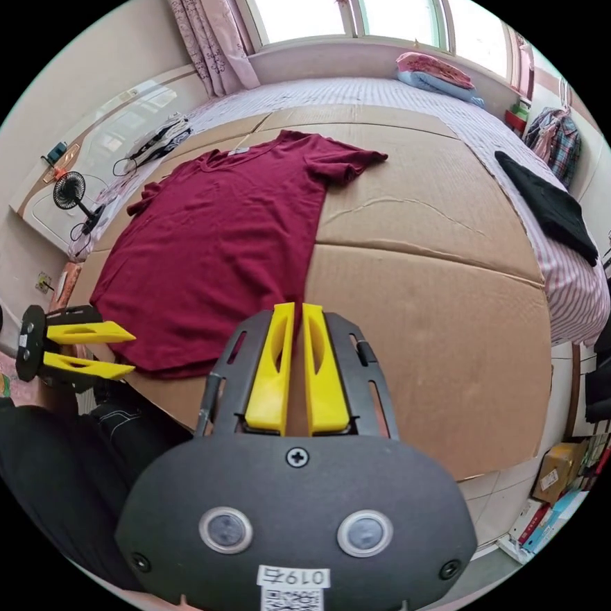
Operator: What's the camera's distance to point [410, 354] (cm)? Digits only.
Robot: 18.1
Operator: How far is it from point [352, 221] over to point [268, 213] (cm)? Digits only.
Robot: 13.0
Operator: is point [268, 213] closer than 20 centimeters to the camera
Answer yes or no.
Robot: No
